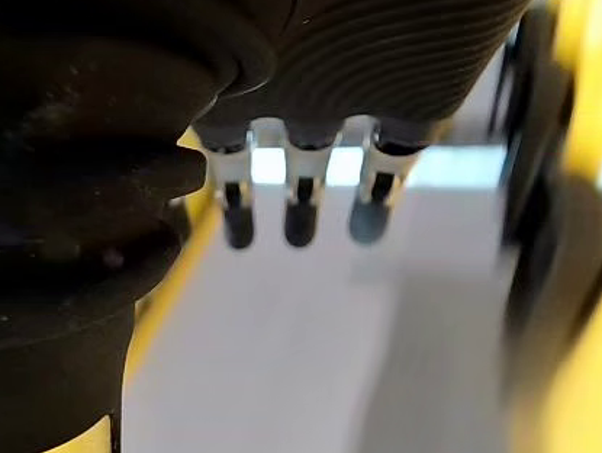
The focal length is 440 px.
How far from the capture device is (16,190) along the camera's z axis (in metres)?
0.047

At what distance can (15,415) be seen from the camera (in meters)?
0.057

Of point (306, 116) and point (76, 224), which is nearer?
point (76, 224)

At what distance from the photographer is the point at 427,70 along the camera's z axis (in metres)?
0.092

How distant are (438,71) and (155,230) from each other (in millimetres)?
62

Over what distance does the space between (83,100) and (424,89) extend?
0.069 m

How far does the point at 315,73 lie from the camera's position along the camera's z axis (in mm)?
90

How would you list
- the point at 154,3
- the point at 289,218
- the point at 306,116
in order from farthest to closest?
the point at 289,218, the point at 306,116, the point at 154,3

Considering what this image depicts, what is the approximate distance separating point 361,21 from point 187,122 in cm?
3.4

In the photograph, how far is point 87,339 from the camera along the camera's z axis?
0.060m

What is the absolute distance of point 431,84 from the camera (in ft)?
0.314

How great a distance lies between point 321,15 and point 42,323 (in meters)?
0.063

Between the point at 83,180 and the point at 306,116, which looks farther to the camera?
the point at 306,116

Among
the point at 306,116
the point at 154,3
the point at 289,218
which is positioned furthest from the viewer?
the point at 289,218

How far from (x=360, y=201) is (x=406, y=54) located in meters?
0.101

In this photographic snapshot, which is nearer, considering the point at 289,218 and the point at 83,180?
the point at 83,180

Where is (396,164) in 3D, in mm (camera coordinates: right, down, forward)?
(32, -20, 159)

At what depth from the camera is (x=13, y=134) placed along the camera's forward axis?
1.83 inches

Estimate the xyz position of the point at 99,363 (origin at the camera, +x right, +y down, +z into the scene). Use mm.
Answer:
(-32, 22, 64)

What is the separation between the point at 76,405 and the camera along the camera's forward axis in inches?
2.45

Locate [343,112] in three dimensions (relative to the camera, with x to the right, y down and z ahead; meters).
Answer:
(0.009, -0.025, 0.103)

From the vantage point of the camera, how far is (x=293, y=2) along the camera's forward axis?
0.068m

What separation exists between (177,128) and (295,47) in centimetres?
3.0
